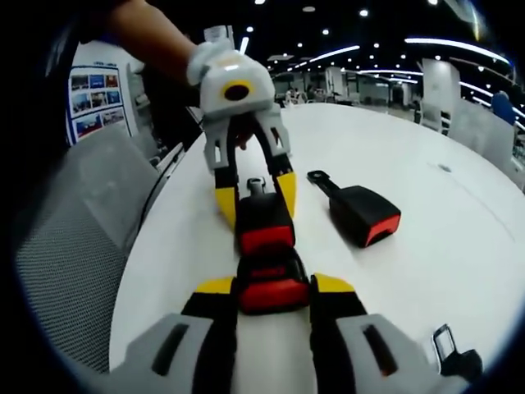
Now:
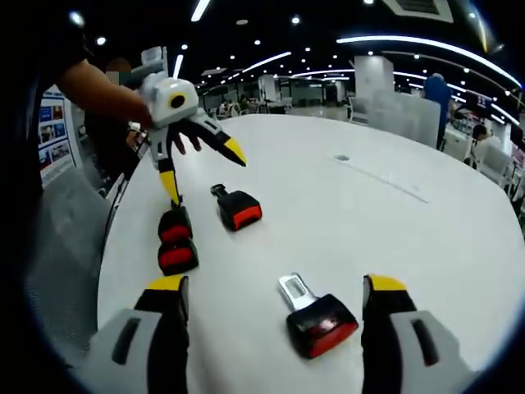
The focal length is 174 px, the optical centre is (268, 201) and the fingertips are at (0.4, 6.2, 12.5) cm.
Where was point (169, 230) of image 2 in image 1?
[261, 230]
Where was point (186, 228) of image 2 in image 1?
[288, 231]
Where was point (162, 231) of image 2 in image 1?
[249, 228]
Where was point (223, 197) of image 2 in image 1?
[333, 191]
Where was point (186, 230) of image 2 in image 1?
[288, 234]
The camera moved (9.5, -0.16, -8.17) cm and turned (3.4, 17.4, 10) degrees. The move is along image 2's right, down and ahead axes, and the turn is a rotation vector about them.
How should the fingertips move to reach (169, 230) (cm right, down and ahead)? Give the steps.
Same point in image 1: (261, 230)
Lens distortion: too large to triangulate
Estimated depth ≈ 21.3 cm
Right of the camera ≈ -13.8 cm
Down from the camera ≈ 4.0 cm
From the fingertips = (right, down, depth) − fingertips = (-13.8, 4.0, 21.3) − (0.4, 6.2, 12.5) = (-14.2, -2.2, 8.8) cm
Would closing now pinch that exact spot? no
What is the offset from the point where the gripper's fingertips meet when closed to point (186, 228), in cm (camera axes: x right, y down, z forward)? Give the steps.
Same point in image 1: (288, 231)
Lens distortion: too large to triangulate
Estimated depth ≈ 22.5 cm
Right of the camera ≈ -11.5 cm
Down from the camera ≈ 3.8 cm
From the fingertips = (right, down, depth) − fingertips = (-11.5, 3.8, 22.5) − (0.4, 6.2, 12.5) = (-11.9, -2.4, 10.0) cm
Would closing now pinch that exact spot? no
